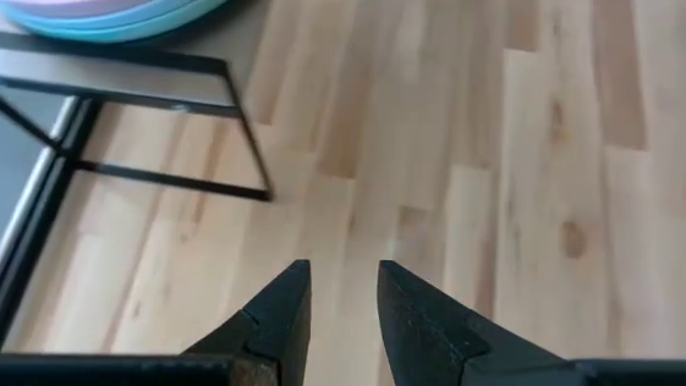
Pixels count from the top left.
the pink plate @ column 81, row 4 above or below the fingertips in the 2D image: above
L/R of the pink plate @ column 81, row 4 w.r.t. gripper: left
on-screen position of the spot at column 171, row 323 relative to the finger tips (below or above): below
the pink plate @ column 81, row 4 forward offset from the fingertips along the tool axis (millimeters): 115
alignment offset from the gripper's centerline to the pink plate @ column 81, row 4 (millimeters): left: 123; up: 84
